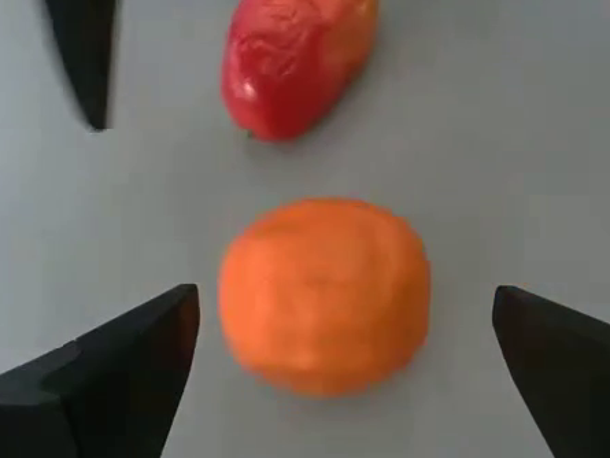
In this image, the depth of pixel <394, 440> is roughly 15.4 cm.
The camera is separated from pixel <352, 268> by 11.1 cm.
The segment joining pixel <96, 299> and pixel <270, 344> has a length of 11.3 cm.
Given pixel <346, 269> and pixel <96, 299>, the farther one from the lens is pixel <96, 299>.
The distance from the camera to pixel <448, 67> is 21.4 cm.
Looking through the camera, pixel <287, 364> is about 11.1 cm away.
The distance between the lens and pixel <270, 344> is 11.1 cm.
